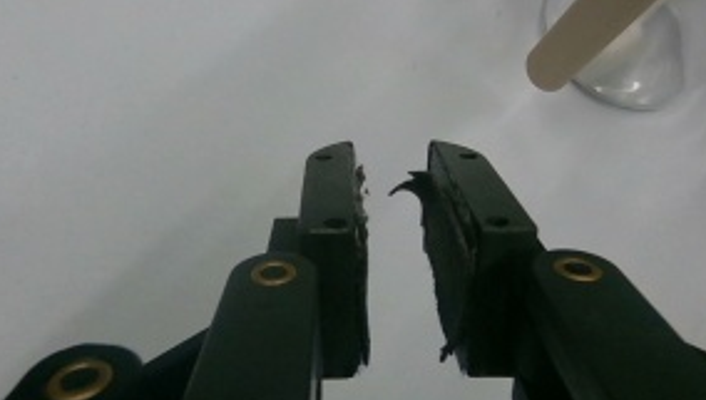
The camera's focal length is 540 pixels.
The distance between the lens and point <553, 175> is 21.7 centimeters.
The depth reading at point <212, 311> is 17.4 centimeters.
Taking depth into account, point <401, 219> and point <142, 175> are 9.2 centimeters apart.
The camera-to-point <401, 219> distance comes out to 19.8 centimeters.
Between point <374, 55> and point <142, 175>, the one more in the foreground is point <142, 175>.
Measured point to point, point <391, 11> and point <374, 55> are 2.5 centimeters apart.
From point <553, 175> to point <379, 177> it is 7.3 centimeters.
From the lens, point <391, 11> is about 22.9 centimeters away.
